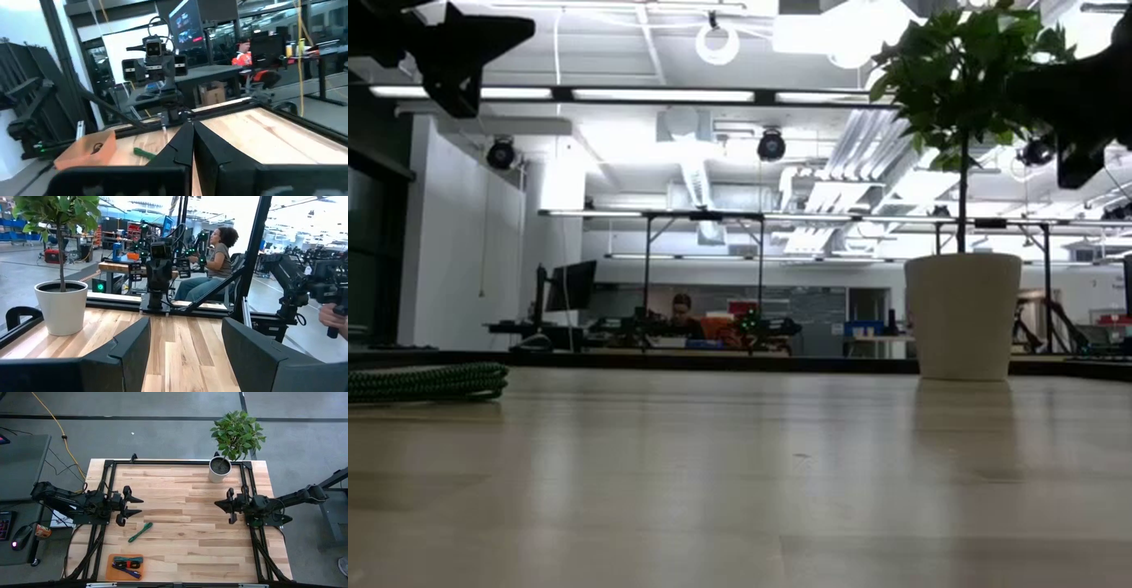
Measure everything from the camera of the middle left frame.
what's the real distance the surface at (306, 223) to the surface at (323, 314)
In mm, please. 5484 mm
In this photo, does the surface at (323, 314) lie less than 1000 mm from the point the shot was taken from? yes
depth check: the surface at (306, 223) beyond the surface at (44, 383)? yes
